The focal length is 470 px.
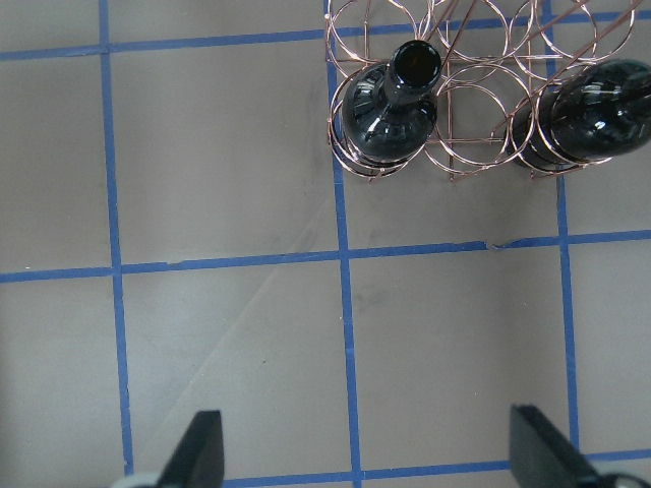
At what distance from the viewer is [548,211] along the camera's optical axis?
0.51 metres

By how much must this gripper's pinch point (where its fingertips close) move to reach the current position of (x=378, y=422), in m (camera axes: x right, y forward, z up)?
(0.040, 0.346, -0.135)

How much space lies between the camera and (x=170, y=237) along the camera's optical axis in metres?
0.50

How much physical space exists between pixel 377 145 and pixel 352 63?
0.20 metres

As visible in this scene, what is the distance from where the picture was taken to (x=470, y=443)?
0.51 m

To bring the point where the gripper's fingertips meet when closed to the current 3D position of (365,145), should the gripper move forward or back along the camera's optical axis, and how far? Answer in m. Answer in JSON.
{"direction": "forward", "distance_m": 0.193}

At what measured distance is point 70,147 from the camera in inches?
19.78

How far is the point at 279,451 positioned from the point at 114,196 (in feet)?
1.07

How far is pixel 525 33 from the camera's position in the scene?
0.51m

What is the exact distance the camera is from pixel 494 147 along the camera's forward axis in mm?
504

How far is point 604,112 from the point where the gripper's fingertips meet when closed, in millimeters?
299

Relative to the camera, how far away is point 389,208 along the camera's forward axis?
0.50 meters

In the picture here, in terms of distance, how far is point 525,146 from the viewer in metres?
0.44

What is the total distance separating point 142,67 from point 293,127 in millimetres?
174

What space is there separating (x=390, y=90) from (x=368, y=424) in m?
0.37

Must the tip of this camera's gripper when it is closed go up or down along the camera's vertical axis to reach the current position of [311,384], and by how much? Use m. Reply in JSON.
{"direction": "down", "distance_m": 0.095}

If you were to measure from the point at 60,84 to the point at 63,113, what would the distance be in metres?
0.03

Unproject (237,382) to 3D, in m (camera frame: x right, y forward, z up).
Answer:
(-0.101, 0.505, -0.152)

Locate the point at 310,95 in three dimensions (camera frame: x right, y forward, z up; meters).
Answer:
(-0.022, 0.503, 0.156)

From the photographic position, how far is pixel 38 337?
1.651 feet

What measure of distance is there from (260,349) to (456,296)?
0.22m

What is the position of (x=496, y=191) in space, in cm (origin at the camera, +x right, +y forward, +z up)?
(17.8, 50.5, 5.3)
